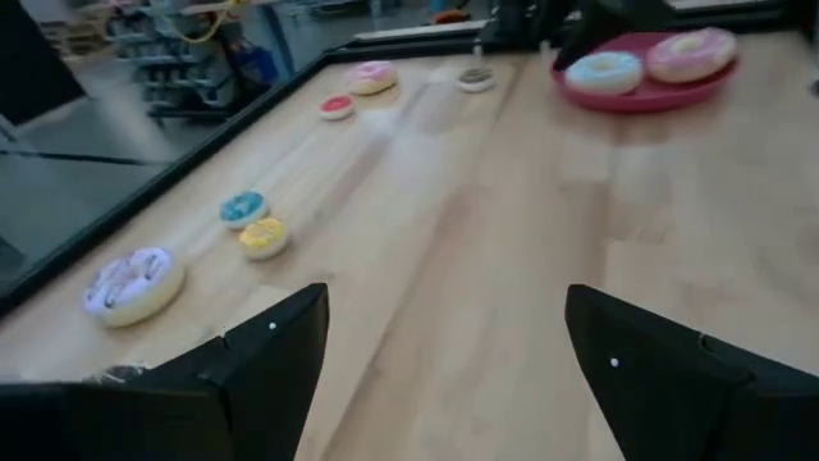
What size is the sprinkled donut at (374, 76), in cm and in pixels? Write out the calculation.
Physical span: about 7.3 cm
Opposite edges: (349, 82), (396, 72)
Span in pixels = sqrt((396 - 349)^2 + (82 - 72)^2) = 48 px
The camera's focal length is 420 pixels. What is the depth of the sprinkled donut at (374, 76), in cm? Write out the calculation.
Distance = focal length * physical span / span in pixels = 420 * 7.3 / 48 = 63.9 cm
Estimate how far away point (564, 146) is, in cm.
42.3
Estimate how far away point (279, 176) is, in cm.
50.1
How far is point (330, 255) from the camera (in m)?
0.368
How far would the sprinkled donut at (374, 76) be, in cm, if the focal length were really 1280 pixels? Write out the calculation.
Distance = focal length * physical span / span in pixels = 1280 * 7.3 / 48 = 194.7 cm
